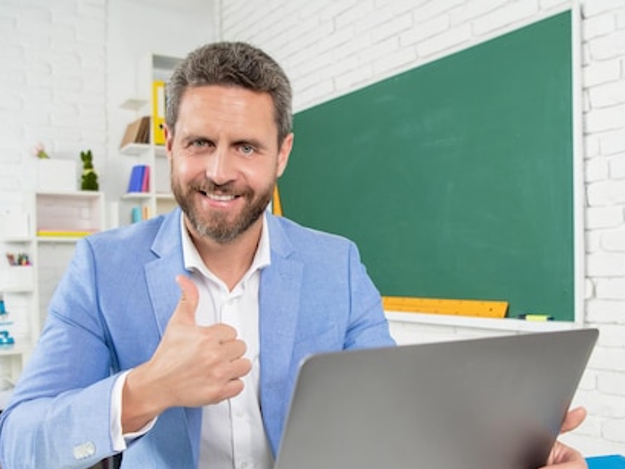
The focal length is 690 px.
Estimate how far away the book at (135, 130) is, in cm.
449.6
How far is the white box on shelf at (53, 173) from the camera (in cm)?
446.5
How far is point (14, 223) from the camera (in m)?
4.379
